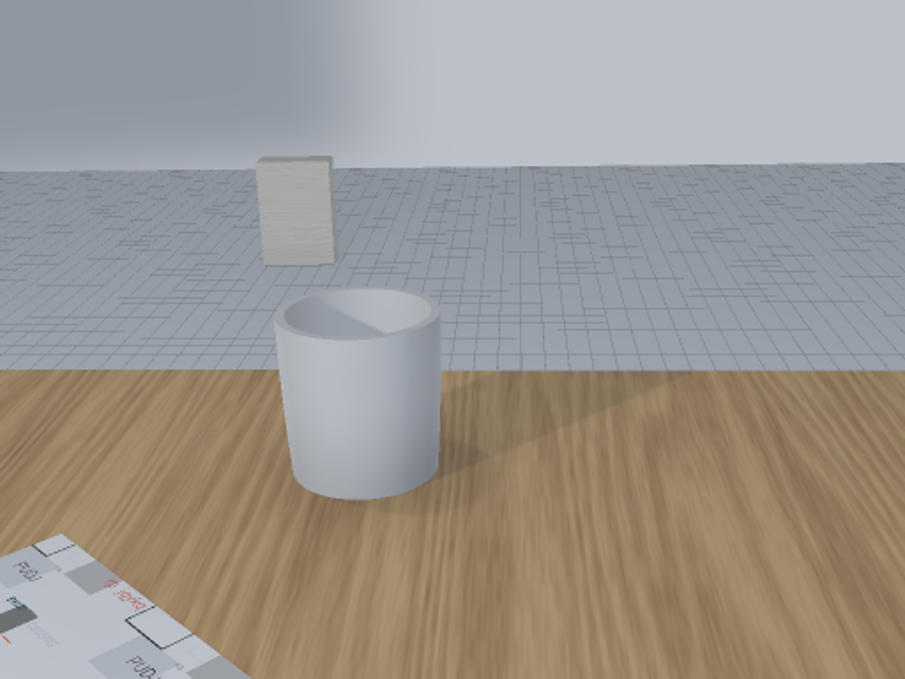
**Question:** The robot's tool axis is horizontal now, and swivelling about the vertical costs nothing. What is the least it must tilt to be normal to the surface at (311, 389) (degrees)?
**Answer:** Approximately 2 degrees

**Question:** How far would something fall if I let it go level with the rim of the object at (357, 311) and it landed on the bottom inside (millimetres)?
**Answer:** Approximately 64 millimetres

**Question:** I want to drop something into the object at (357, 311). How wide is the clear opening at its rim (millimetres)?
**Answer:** Approximately 58 millimetres

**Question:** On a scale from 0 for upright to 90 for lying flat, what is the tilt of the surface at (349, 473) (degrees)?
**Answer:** Approximately 4 degrees

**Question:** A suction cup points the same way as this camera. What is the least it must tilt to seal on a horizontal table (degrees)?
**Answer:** Approximately 70 degrees

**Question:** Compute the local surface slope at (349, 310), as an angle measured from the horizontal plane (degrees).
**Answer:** Approximately 89 degrees

